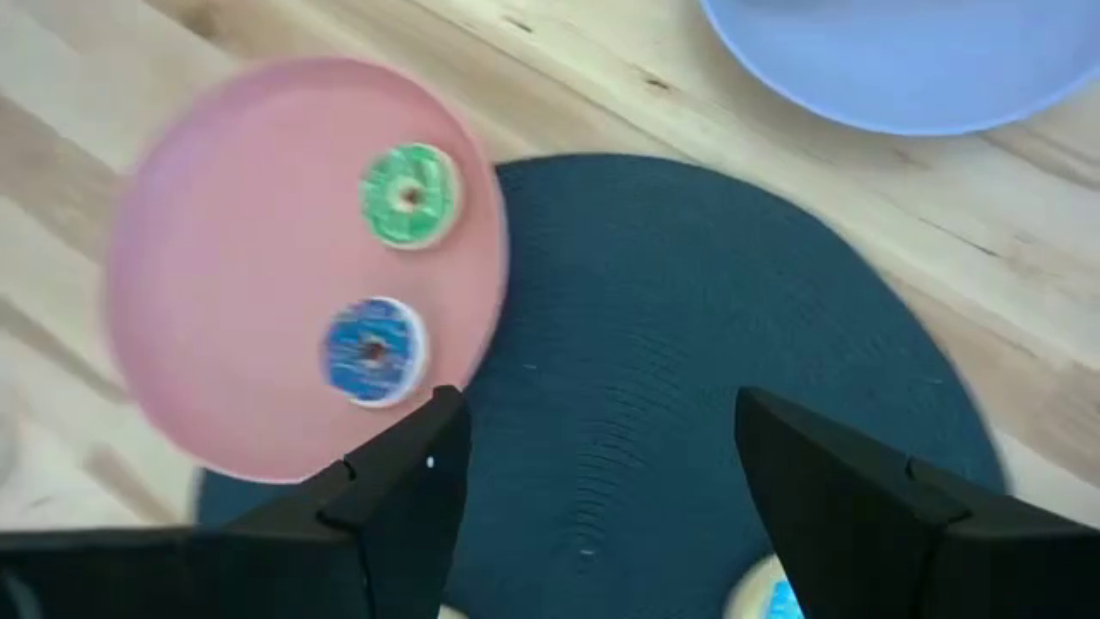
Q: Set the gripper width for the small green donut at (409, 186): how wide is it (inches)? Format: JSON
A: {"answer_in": 1.9}
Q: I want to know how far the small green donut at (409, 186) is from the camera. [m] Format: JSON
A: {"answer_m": 0.257}
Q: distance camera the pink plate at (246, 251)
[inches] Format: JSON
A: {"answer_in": 11.0}
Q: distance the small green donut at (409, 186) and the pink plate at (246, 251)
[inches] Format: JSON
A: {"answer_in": 3.8}
